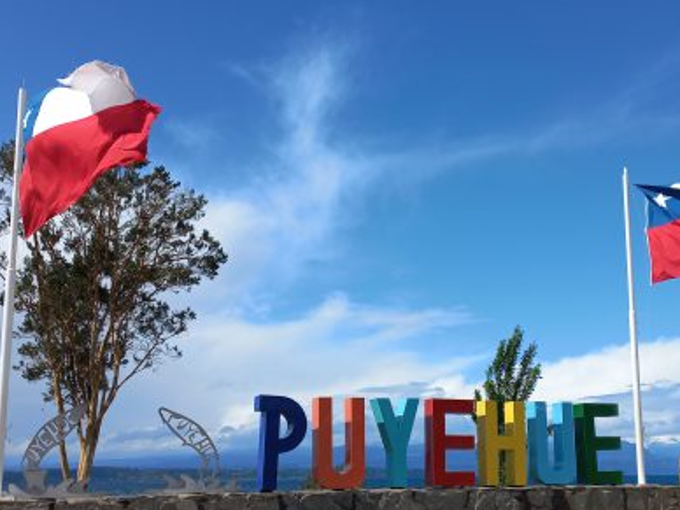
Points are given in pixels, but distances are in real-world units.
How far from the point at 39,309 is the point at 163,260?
287cm

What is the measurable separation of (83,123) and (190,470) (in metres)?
6.04

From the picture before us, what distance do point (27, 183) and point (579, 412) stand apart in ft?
37.6

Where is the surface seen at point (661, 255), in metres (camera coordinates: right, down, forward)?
(6.96, 0.00, 19.83)

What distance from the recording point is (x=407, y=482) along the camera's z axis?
17.8m

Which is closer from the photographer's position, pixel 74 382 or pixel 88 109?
pixel 88 109

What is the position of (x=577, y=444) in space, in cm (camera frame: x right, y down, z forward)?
(499, 398, 1927)

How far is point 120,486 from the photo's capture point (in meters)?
16.4

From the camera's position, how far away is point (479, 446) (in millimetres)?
18677

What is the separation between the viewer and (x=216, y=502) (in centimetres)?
1590

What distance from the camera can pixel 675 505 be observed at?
19084mm

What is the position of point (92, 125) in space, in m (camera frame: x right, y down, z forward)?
(-3.92, -2.05, 15.63)

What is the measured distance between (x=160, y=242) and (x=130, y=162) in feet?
23.1

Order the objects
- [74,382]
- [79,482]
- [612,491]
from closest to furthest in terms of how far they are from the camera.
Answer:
[79,482]
[612,491]
[74,382]

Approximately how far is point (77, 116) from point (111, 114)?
564 mm

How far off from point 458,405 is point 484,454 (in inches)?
44.9

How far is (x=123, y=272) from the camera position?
71.4 ft

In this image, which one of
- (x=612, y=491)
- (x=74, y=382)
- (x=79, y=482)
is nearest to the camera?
(x=79, y=482)

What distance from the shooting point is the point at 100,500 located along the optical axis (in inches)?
599

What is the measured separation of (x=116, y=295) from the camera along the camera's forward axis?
21.7m

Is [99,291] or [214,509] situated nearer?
[214,509]

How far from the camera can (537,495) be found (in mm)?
18228
